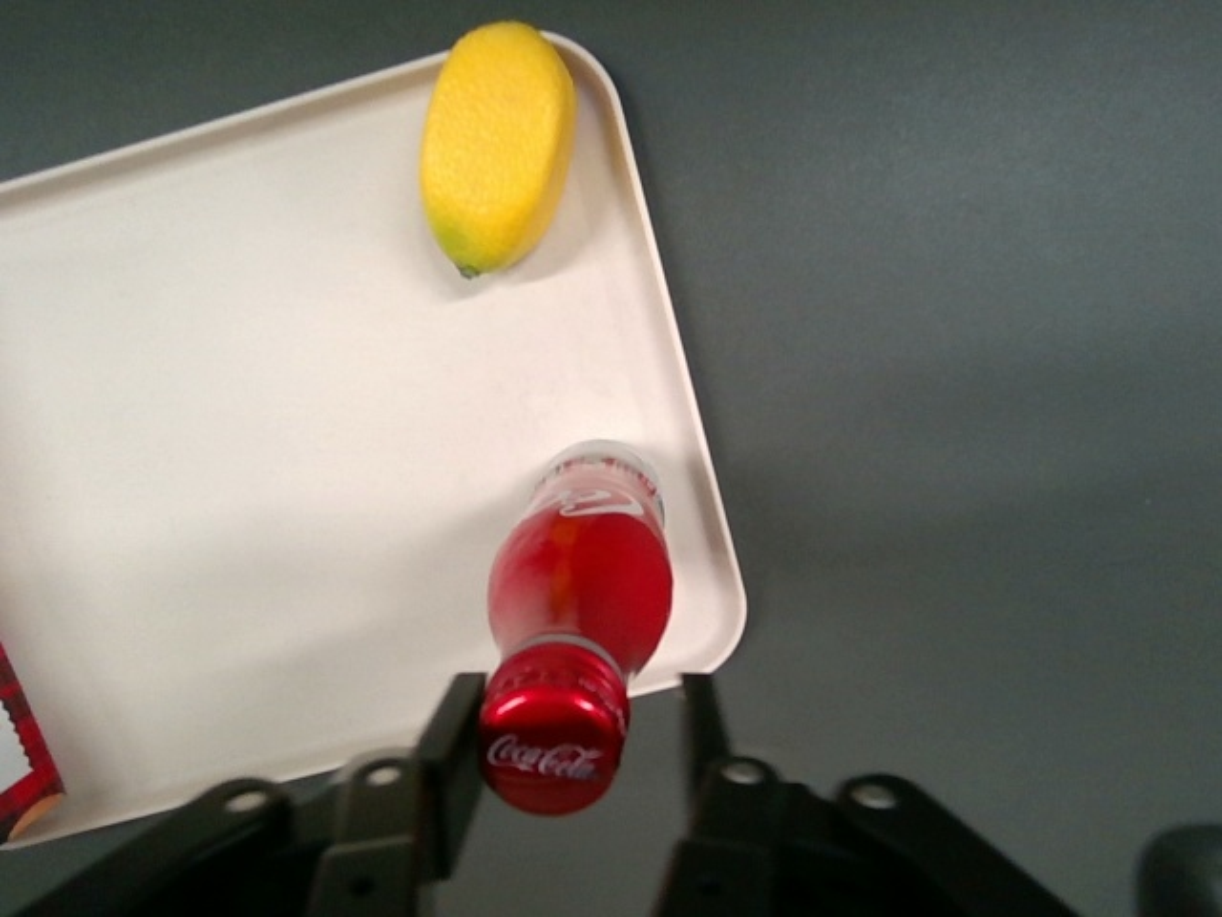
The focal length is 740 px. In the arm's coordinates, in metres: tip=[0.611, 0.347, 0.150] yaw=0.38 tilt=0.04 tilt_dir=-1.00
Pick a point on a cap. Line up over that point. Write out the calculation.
Cap: at (554, 746)
Going straight down, the gripper lands at: (573, 712)
Offset right in the picture ~ -0.002 m
Offset up in the picture ~ 0.006 m (as if seen from straight overhead; perspective puts the point's pixel below the landing spot)
Picture right, in the arm's axes = (cos(yaw), sin(yaw)) = (cos(0.38), sin(0.38)) = (0.929, 0.371)
Picture up, in the arm's axes = (-sin(yaw), cos(yaw)) = (-0.371, 0.929)
Move = offset right * picture right + offset up * picture up = -0.002 * (0.929, 0.371) + 0.006 * (-0.371, 0.929) = (-0.004, 0.005) m
New position = tip + move = (0.611, 0.347) + (-0.004, 0.005) = (0.607, 0.352) m
Distance to move = sqrt((-0.004)**2 + 0.005**2) = 0.006 m
Lined up before the move (within 0.02 m)? 0.006 < 0.02, so yes
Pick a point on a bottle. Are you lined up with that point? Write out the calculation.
Bottle: at (579, 574)
Going straight down, the gripper lands at: (573, 712)
Offset right in the picture ~ 0.001 m
Offset up in the picture ~ 0.021 m
Picture right, in the arm's axes = (cos(yaw), sin(yaw)) = (cos(0.38), sin(0.38)) = (0.929, 0.371)
Picture up, in the arm's axes = (-sin(yaw), cos(yaw)) = (-0.371, 0.929)
Move = offset right * picture right + offset up * picture up = 0.001 * (0.929, 0.371) + 0.021 * (-0.371, 0.929) = (-0.007, 0.020) m
New position = tip + move = (0.611, 0.347) + (-0.007, 0.020) = (0.604, 0.367) m
Distance to move = sqrt((-0.007)**2 + 0.020**2) = 0.021 m
Lined up (within 0.02 m)? 0.021 >= 0.02, so no
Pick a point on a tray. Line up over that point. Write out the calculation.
Tray: at (251, 383)
Going straight down, the gripper lands at: (573, 712)
Offset right in the picture ~ -0.135 m
Offset up in the picture ~ 0.063 m
Picture right, in the arm's axes = (cos(yaw), sin(yaw)) = (cos(0.38), sin(0.38)) = (0.929, 0.371)
Picture up, in the arm's axes = (-sin(yaw), cos(yaw)) = (-0.371, 0.929)
Move = offset right * picture right + offset up * picture up = -0.135 * (0.929, 0.371) + 0.063 * (-0.371, 0.929) = (-0.149, 0.008) m
New position = tip + move = (0.611, 0.347) + (-0.149, 0.008) = (0.462, 0.355) m
Distance to move = sqrt((-0.149)**2 + 0.008**2) = 0.149 m
Lined up before the move (within 0.02 m)? 0.149 >= 0.02, so no
